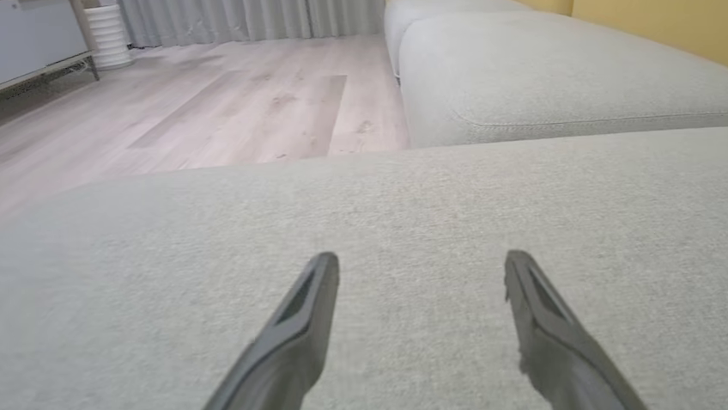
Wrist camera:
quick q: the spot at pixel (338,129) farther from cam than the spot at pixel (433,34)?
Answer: Yes.
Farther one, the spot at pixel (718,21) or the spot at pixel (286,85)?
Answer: The spot at pixel (286,85).
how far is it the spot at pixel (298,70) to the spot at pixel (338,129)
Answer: 1.06 m.
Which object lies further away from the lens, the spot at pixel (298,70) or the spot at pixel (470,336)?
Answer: The spot at pixel (298,70).
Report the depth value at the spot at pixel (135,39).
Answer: 3.59 m.
